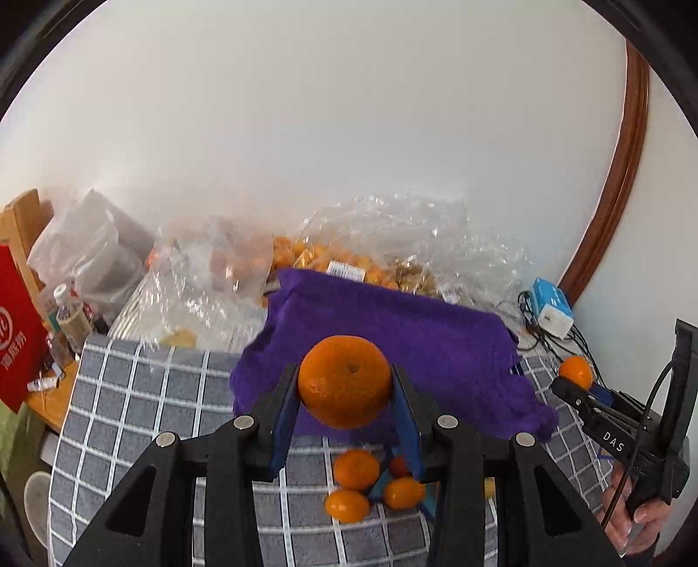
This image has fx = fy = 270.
Prompt: Which one is more distant from the lens: the purple towel at [393, 345] or the red fruit at [398, 466]? Answer in a sentence.
Response: Of the purple towel at [393, 345] and the red fruit at [398, 466], the more distant from the viewpoint is the purple towel.

Prompt: How far away from the viewer does point [295, 355] sit (meters)? Tell me briefly.
Response: From the lens, point [295, 355] is about 0.270 m away.

Prompt: Is the distance from the camera to point [243, 191] greater than the distance to the checked grey tablecloth at [131, 419]?
Response: yep

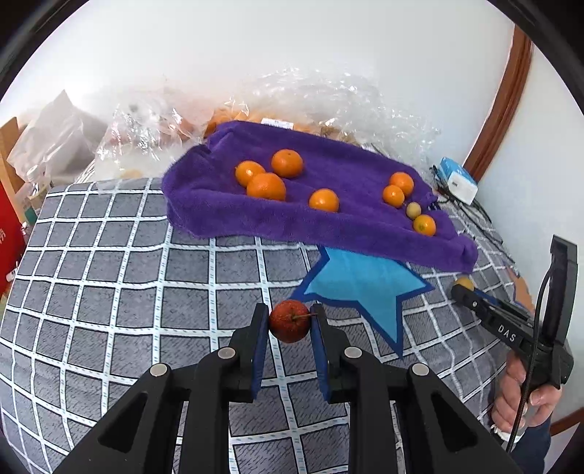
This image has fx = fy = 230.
Prompt: Which one is more distant from the lens: point [315, 332] or the purple plush towel at [219, 204]? Answer in a sentence.
Response: Of point [315, 332] and the purple plush towel at [219, 204], the more distant from the viewpoint is the purple plush towel at [219, 204].

Prompt: How far away from the viewer does point [436, 280] sit (meters)? Tell me briefly.
Response: From the lens, point [436, 280] is about 0.228 m away.

Prompt: Is the distance from the camera to point [365, 69] greater than the distance to the grey checked bedcover at [110, 292]?
Response: yep

